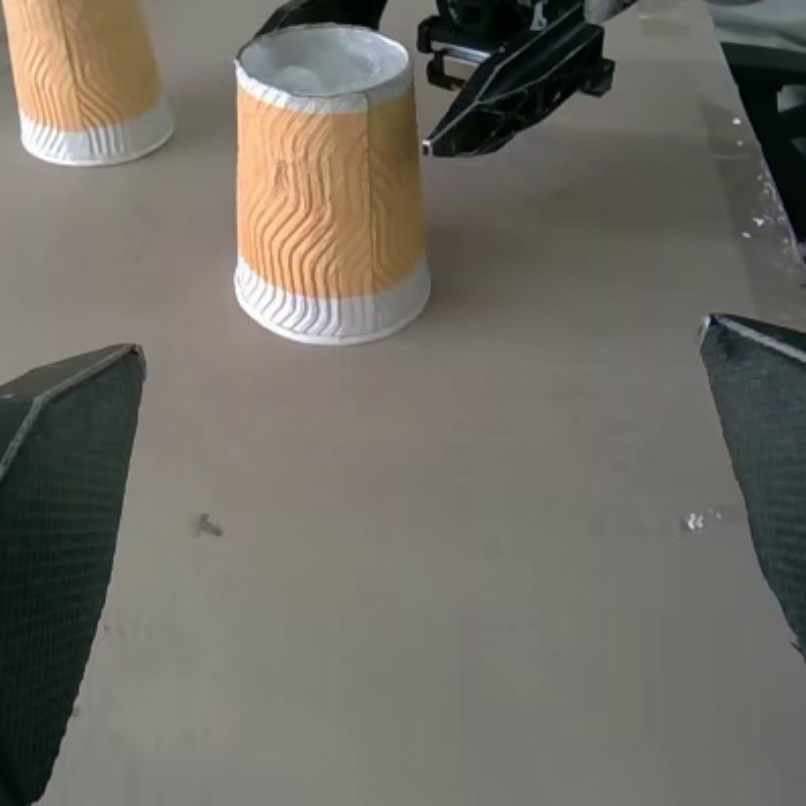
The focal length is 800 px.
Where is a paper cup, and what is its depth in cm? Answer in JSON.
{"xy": [90, 94], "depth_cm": 36.7}
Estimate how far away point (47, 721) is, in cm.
7.1
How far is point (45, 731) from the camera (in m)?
0.070
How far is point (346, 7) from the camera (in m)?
0.304
